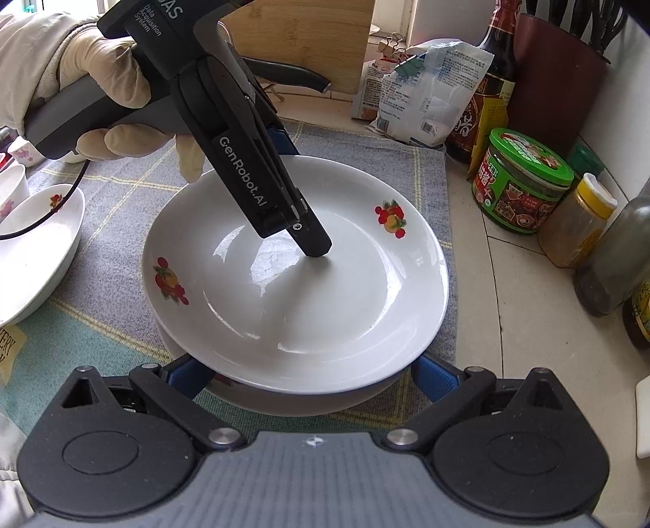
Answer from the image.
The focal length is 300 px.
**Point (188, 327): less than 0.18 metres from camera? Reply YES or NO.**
YES

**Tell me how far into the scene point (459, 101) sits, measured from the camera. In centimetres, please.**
roughly 27.1 centimetres

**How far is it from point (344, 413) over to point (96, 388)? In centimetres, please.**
roughly 13.8 centimetres

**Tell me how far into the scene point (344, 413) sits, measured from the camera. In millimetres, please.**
roughly 166 millimetres

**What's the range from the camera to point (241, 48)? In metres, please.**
roughly 0.308 metres

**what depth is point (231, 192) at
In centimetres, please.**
roughly 12.0 centimetres

